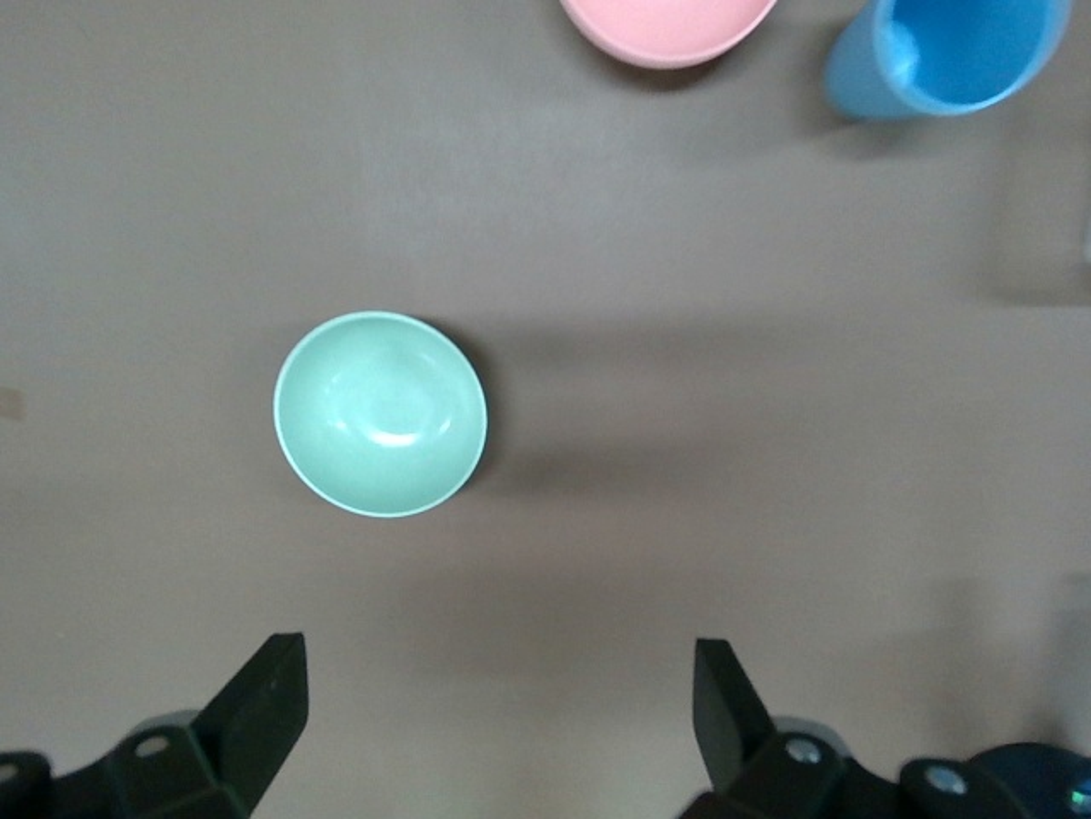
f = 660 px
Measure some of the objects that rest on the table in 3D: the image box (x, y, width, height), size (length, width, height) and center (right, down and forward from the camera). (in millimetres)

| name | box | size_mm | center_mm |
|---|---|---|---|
| mint green bowl | [274, 312, 214, 205] | [137, 132, 40] | [-110, 1, 455] |

